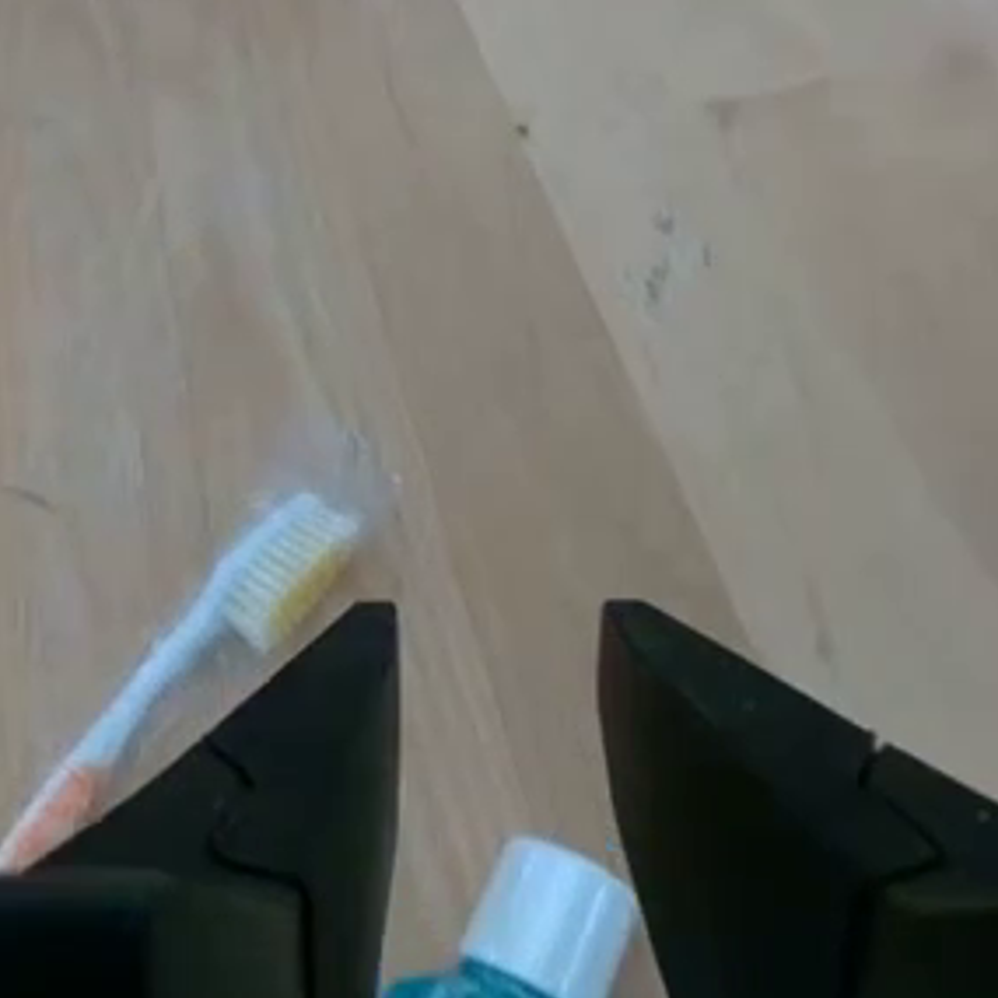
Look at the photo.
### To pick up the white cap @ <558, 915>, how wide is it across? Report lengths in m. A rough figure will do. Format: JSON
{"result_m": 0.02}

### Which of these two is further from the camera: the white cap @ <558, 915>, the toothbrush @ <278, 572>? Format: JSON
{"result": "toothbrush"}

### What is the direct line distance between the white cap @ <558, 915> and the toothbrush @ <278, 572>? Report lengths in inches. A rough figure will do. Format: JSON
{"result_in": 3}

